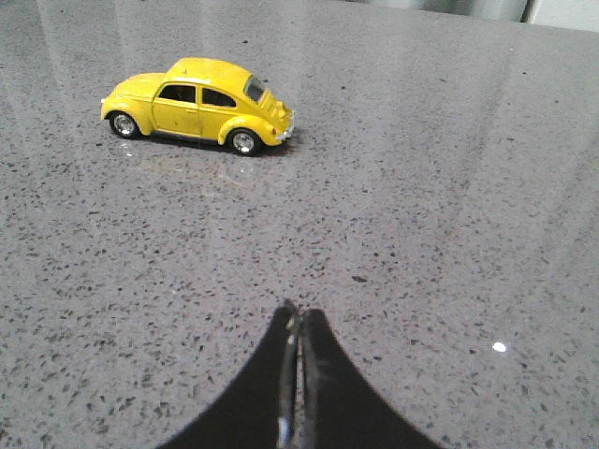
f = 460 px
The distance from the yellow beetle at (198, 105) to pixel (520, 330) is 18.9 cm.
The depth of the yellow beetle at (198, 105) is 25.0 cm.
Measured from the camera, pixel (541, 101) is 36.3 cm away.
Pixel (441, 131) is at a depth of 30.8 cm.
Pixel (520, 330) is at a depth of 17.6 cm.
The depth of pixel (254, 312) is 17.3 cm.
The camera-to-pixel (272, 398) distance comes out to 7.3 cm.
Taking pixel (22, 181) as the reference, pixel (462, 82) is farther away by 15.8 cm.
